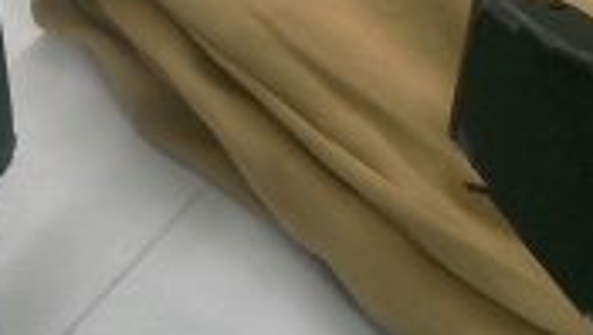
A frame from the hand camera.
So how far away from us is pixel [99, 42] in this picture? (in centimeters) 15.3
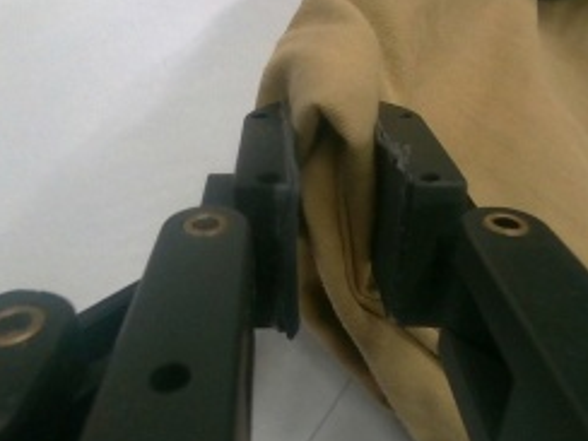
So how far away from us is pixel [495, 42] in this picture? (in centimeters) 14.8
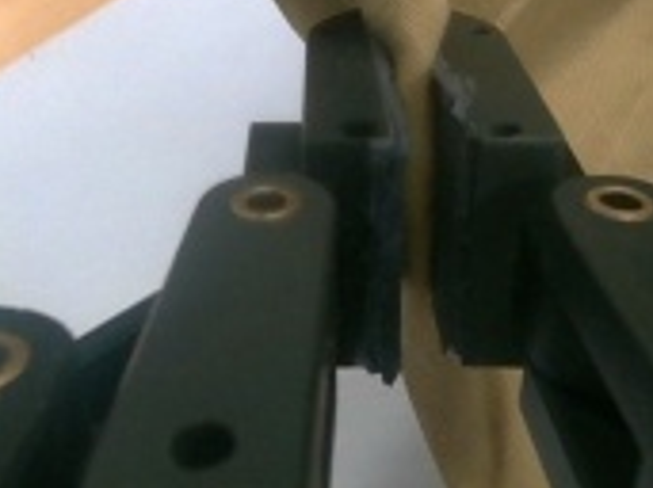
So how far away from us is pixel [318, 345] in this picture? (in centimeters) 6.2
